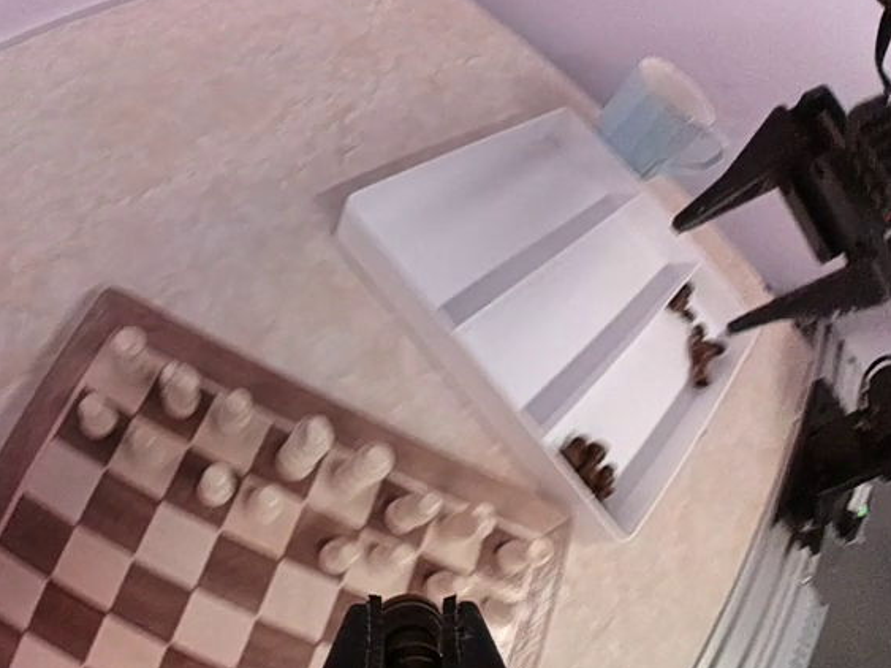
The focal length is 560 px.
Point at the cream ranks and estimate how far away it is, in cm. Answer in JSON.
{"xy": [309, 444], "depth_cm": 23.0}
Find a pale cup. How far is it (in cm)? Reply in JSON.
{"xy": [663, 110], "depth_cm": 39.5}
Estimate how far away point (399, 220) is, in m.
0.377
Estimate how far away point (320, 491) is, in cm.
26.1
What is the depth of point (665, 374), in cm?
40.6
